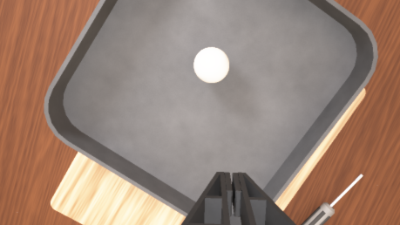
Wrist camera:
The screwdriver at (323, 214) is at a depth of 39.7 centimetres.
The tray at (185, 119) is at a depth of 38.3 centimetres.
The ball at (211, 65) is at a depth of 32.8 centimetres.
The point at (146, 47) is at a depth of 36.3 centimetres.
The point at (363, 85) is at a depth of 33.4 centimetres.
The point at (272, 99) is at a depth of 37.6 centimetres.
